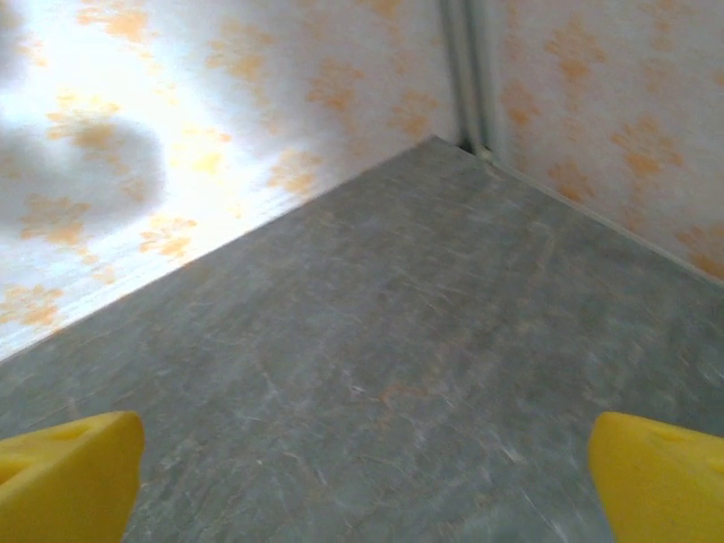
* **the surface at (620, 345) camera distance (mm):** 260
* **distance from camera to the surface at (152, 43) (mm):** 355
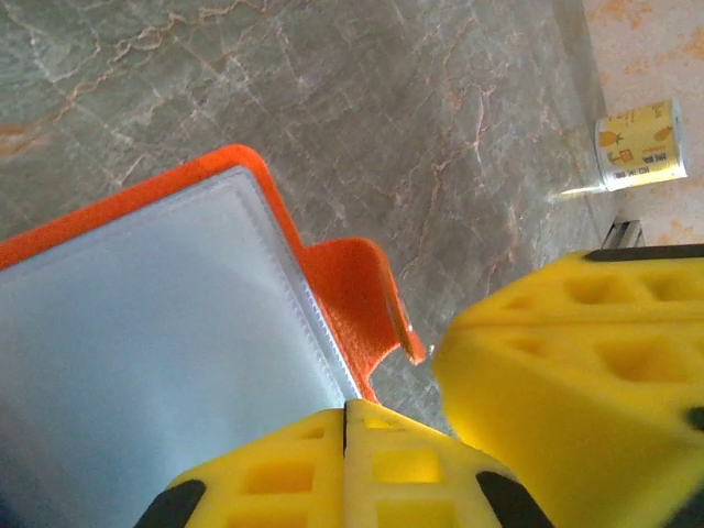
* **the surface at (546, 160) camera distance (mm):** 310
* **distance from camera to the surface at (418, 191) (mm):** 188
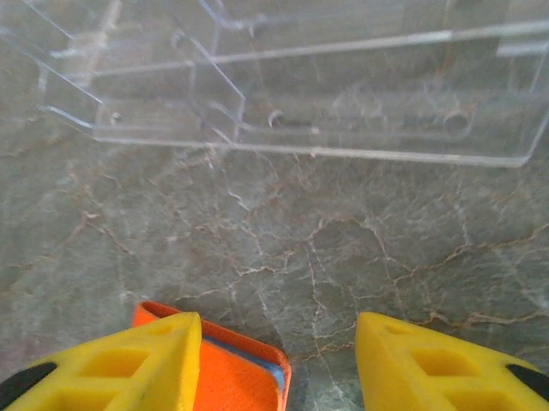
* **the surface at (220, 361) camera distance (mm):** 108
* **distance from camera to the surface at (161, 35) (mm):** 165
